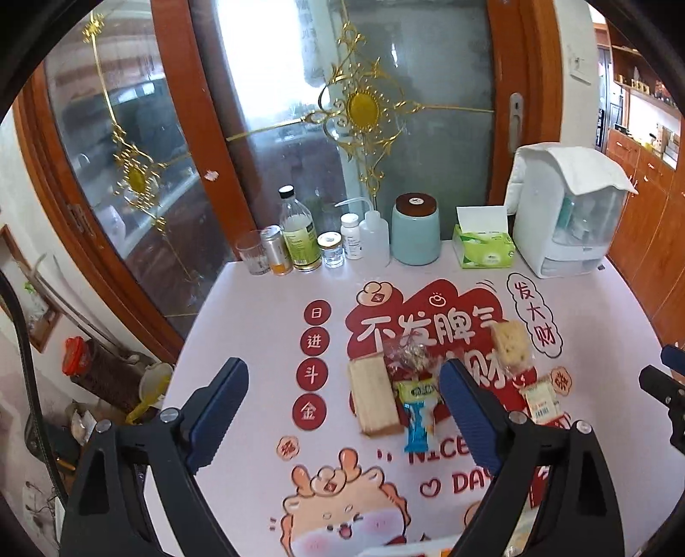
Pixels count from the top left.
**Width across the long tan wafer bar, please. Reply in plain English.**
The long tan wafer bar measures 0.060 m across.

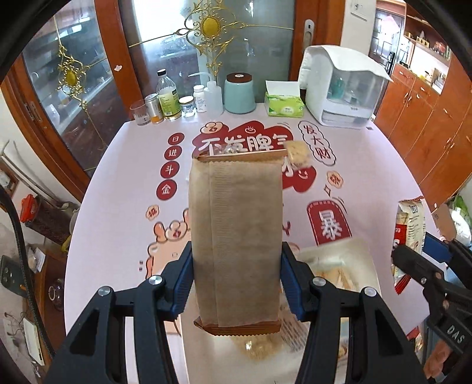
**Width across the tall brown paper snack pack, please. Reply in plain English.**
The tall brown paper snack pack measures 0.049 m across.

